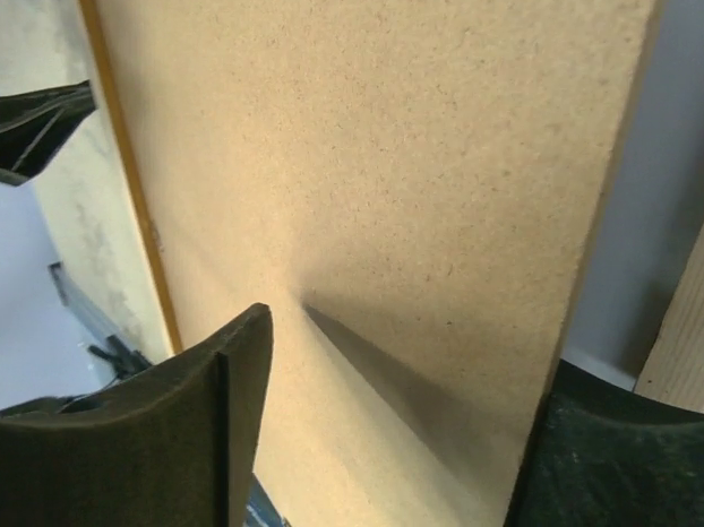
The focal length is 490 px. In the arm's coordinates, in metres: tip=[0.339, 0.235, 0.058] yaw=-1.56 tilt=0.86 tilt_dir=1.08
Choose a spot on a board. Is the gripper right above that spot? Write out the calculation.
Board: at (376, 128)
Spot straight below the gripper: (365, 314)
Error right in the picture: about 0.018 m
Error up in the picture: about 0.062 m
Picture right, in the arm's axes = (cos(yaw), sin(yaw)) = (cos(-1.56), sin(-1.56)) = (0.011, -1.000)
Picture up, in the arm's axes = (-sin(yaw), cos(yaw)) = (1.000, 0.011)
Move = error right * picture right + error up * picture up = 0.018 * (0.011, -1.000) + 0.062 * (1.000, 0.011) = (0.062, -0.017) m
Target = tip + move = (0.339, 0.235) + (0.062, -0.017) = (0.401, 0.218) m
Distance to move = sqrt(0.062^2 + (-0.017)^2) = 0.064 m
Lined up (within 0.02 m)? 0.064 >= 0.02, so no
